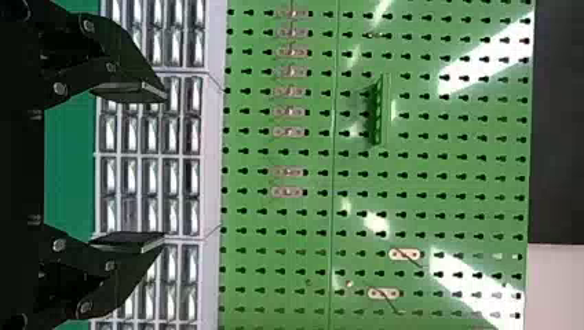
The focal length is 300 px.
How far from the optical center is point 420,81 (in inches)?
29.30

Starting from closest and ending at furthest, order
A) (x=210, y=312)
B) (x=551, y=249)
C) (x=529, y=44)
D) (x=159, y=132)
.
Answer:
1. (x=159, y=132)
2. (x=210, y=312)
3. (x=529, y=44)
4. (x=551, y=249)

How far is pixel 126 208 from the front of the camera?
0.59 metres

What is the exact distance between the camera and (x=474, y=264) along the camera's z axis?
0.74m

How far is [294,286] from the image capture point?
2.435 feet

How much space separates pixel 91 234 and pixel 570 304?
124.9 cm

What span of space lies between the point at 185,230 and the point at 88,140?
0.838 ft

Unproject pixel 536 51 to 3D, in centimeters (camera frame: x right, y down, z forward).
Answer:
(66.9, -32.1, 80.9)

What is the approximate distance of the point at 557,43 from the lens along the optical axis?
80.8 cm

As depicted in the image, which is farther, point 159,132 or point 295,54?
point 295,54

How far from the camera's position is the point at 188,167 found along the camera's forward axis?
59.3 centimetres

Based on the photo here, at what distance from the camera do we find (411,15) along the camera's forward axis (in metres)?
0.75

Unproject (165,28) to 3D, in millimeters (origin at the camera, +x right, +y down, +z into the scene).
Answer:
(-253, -279, 587)

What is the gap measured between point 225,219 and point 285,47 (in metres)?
0.46

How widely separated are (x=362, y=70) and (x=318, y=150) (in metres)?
0.23

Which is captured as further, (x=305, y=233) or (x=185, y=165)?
(x=305, y=233)

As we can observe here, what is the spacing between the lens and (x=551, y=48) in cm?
80.9

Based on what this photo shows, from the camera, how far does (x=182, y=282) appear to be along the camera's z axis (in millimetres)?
586

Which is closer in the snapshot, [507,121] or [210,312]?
[210,312]

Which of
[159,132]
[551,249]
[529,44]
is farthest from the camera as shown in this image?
[551,249]

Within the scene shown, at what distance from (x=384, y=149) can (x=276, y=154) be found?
27.2 cm

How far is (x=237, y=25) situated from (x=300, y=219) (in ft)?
1.68

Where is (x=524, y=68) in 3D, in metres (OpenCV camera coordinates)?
(0.584, -0.253, 0.744)
